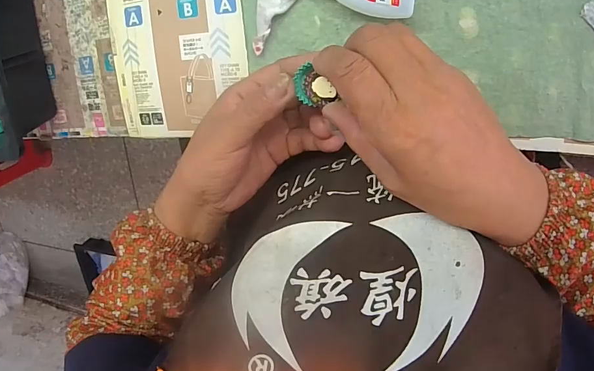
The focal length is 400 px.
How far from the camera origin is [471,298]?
0.21 m

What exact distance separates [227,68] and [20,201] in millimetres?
1790

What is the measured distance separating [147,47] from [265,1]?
12.7cm

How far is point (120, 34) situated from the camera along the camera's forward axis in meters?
0.34

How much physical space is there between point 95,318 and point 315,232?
0.24 m

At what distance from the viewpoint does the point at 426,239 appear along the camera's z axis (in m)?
0.24

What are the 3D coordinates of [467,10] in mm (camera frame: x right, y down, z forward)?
(140, -138, 280)

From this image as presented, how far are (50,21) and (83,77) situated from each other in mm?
79

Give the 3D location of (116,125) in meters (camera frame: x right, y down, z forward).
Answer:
(-0.191, -0.064, 0.395)

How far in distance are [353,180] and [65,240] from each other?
177.7 cm

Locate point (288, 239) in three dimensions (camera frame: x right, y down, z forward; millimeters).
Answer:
(-5, 37, 279)

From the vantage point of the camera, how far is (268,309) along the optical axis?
0.779 feet

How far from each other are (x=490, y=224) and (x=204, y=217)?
214mm

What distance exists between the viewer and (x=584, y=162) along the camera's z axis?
3.422ft

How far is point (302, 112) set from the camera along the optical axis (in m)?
0.32

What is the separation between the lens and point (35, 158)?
129.8 cm

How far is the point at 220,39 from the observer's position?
1.084 feet

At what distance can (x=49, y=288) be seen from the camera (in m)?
1.77
